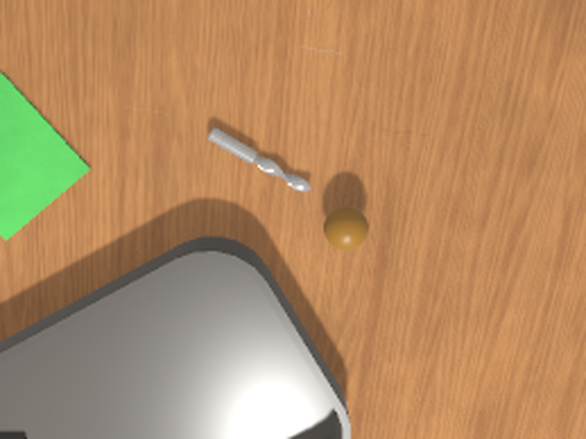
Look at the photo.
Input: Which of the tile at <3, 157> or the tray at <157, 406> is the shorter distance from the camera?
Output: The tile
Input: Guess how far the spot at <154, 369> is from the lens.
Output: Approx. 42.9 centimetres
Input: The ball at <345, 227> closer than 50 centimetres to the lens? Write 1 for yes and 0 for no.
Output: 1
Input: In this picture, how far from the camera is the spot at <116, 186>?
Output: Approx. 38.7 centimetres
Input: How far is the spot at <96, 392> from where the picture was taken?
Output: Approx. 43.2 centimetres
